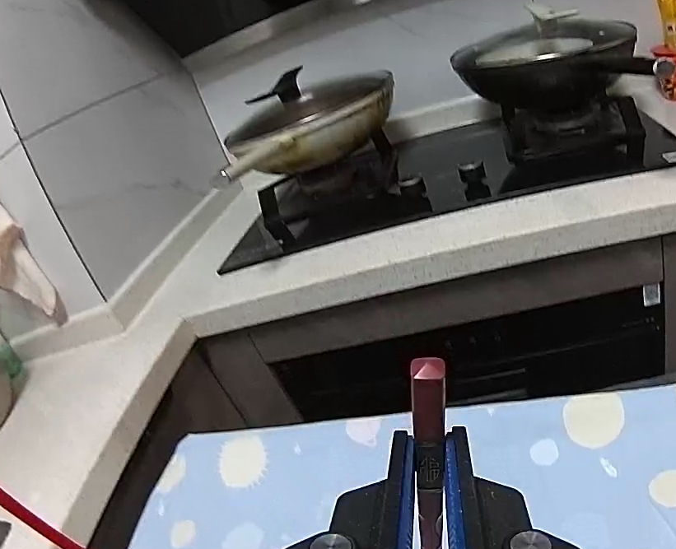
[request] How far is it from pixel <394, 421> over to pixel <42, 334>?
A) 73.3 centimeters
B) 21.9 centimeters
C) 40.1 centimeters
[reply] A
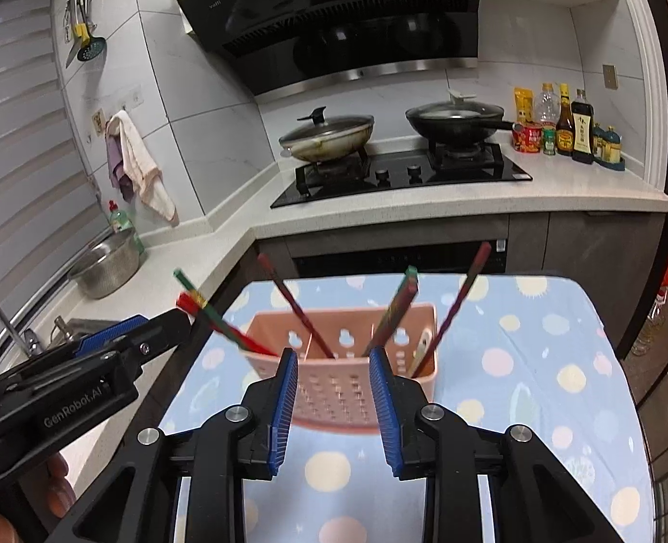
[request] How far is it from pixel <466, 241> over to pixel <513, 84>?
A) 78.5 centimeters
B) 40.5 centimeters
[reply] A
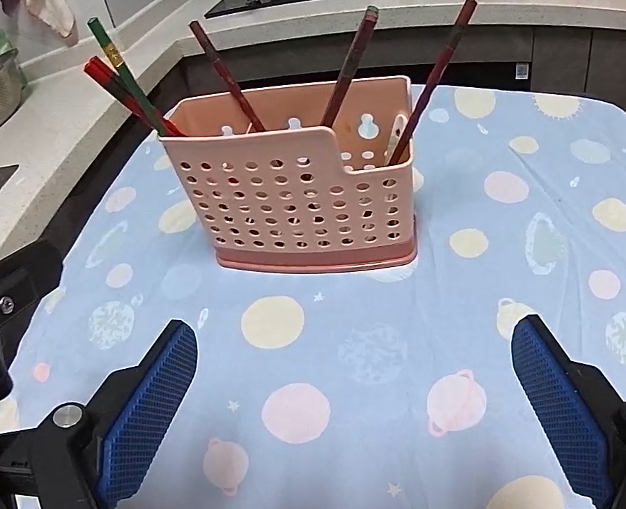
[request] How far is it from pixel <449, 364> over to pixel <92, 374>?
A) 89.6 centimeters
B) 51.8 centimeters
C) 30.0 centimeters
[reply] C
